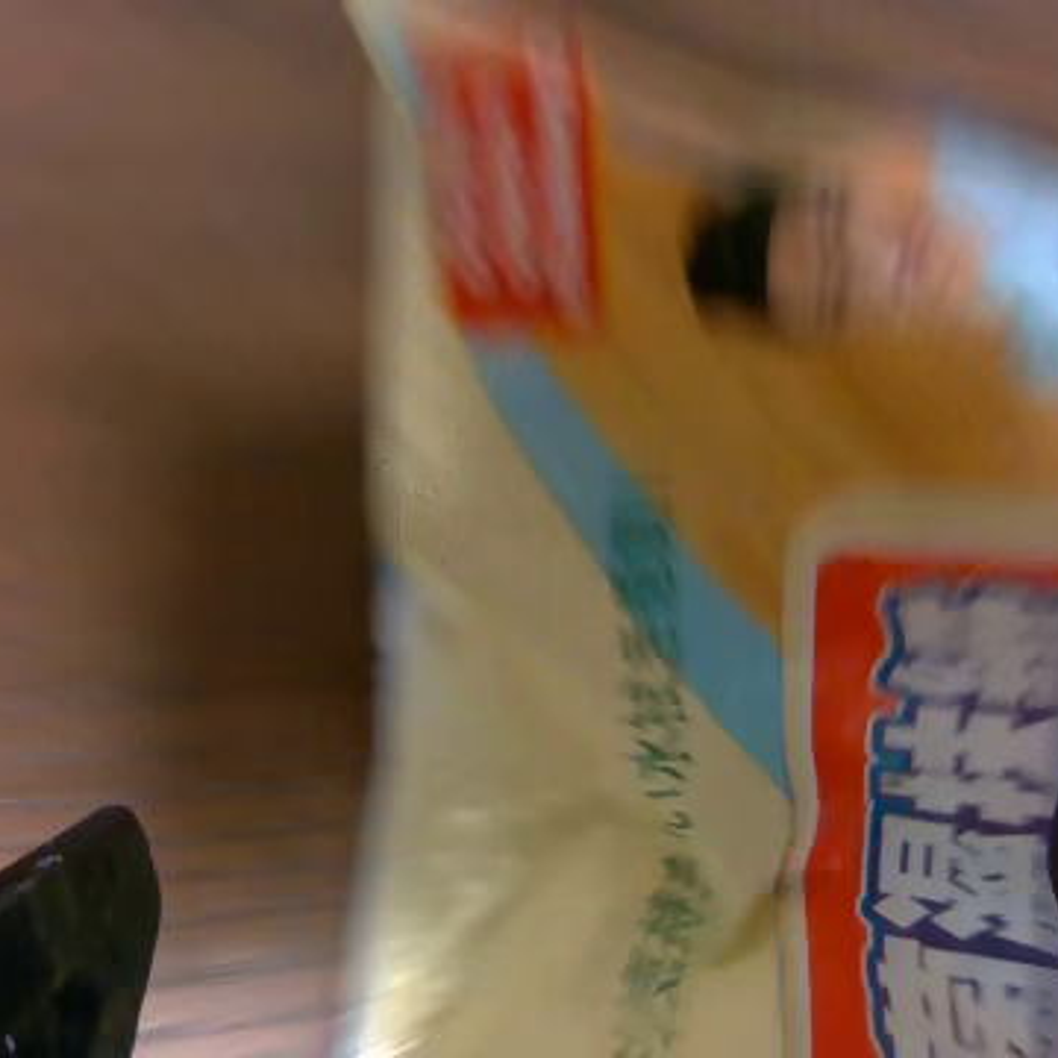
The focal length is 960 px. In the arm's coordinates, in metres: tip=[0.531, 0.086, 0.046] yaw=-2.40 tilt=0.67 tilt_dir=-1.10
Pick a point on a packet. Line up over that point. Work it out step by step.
Packet: pixel (794, 280)
Where the gripper would land: (503, 827)
Gap right in the image ≈ 0.049 m
Gap up in the image ≈ 0.092 m
Image right, in the arm's axes = (cos(yaw), sin(yaw)) = (cos(-2.40), sin(-2.40)) = (-0.737, -0.675)
Image up, in the arm's axes = (-sin(yaw), cos(yaw)) = (0.675, -0.737)
Move = gap right × image right + gap up × image up = 0.049 × (-0.737, -0.675) + 0.092 × (0.675, -0.737) = (0.026, -0.101) m
New position = tip + move = (0.531, 0.086) + (0.026, -0.101) = (0.557, -0.015) m
Length of the move = √(0.026² + (-0.101)²) = 0.104 m
Already lined up (within 0.02 m)? 0.104 ≥ 0.02, so no
